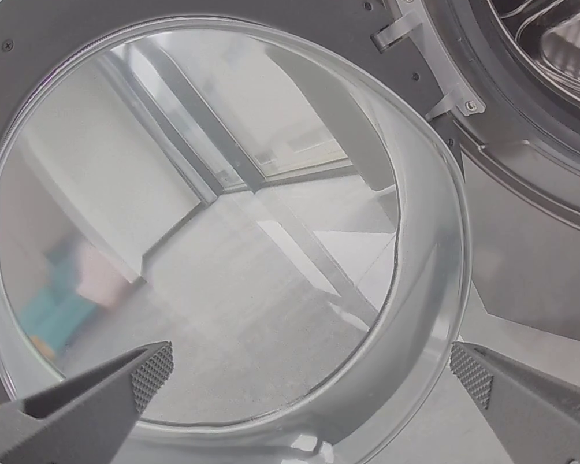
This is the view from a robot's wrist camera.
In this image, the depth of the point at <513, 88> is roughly 18.3 cm.
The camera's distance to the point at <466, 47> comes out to 18.0 cm.
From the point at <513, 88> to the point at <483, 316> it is 45.2 cm.
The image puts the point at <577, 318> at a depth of 29.5 cm.
